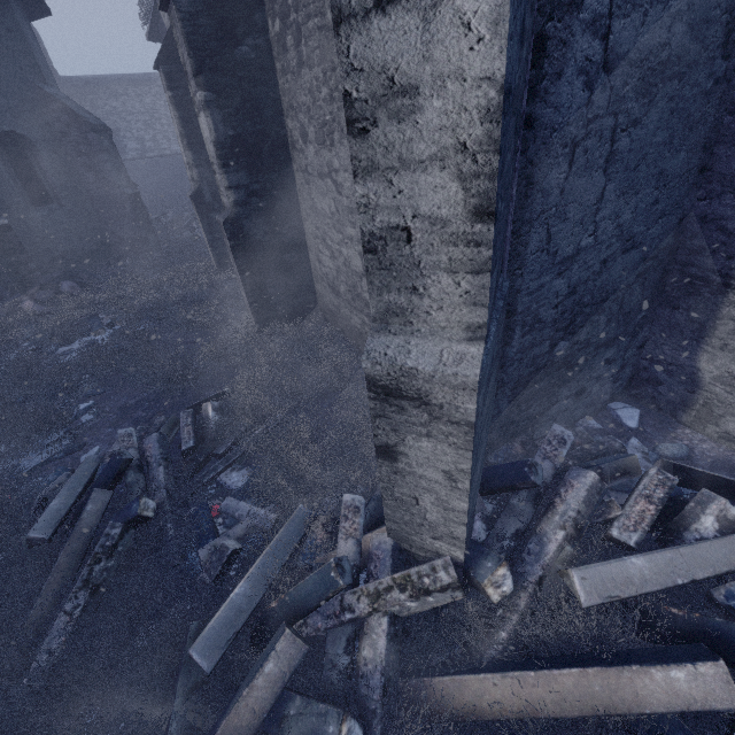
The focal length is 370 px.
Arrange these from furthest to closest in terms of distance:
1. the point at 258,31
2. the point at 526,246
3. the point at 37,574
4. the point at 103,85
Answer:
the point at 103,85 > the point at 258,31 > the point at 37,574 > the point at 526,246

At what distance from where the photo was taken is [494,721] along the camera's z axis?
7.53ft

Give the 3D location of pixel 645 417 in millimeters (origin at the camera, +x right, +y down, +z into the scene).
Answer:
(3407, 611, 4496)

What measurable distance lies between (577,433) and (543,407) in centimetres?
62

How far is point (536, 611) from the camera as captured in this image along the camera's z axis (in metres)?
2.56

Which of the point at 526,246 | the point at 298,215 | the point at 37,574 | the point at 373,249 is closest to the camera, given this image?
the point at 373,249

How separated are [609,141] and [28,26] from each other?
1654 cm

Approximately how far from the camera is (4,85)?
30.9 feet

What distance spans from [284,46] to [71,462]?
19.5 ft

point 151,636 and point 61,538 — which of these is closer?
point 151,636

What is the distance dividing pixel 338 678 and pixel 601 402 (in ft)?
13.3

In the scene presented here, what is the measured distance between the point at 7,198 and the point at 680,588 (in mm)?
15094

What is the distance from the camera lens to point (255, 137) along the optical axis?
5.26m

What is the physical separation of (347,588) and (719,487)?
137 inches

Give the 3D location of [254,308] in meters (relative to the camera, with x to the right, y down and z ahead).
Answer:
(-1.96, -1.03, 6.38)

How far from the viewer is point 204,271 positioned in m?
10.0

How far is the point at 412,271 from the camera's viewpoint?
1739mm

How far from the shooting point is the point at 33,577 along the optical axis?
10.3 ft

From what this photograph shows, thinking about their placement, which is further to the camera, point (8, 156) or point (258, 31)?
point (8, 156)

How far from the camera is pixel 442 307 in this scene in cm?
179

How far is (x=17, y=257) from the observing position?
9.13 m

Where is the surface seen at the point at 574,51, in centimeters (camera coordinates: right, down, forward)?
(122, -186, 216)

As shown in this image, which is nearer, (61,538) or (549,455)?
(549,455)
